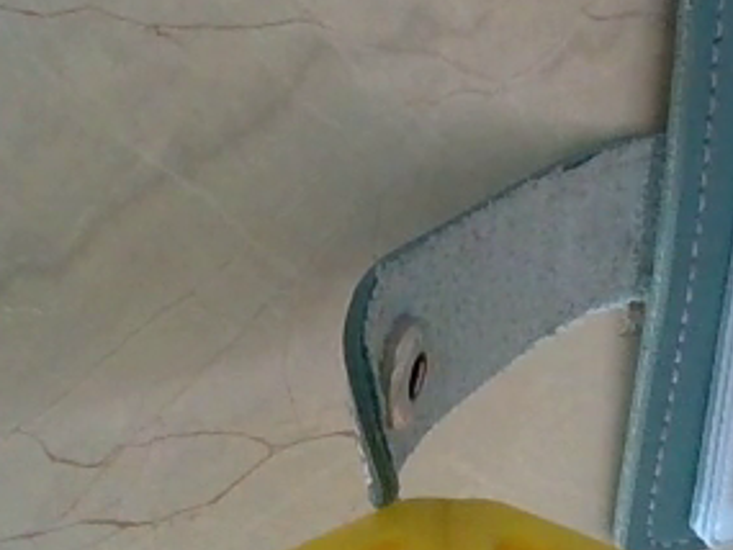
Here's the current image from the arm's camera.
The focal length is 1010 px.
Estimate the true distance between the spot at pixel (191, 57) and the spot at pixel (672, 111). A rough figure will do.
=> 5 centimetres.
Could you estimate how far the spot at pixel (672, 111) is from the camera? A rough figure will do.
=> 11 centimetres.
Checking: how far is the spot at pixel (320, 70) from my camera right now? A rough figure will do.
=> 10 centimetres.
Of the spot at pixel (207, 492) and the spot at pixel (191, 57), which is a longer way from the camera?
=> The spot at pixel (207, 492).
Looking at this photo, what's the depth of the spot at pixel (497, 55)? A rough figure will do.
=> 11 centimetres.
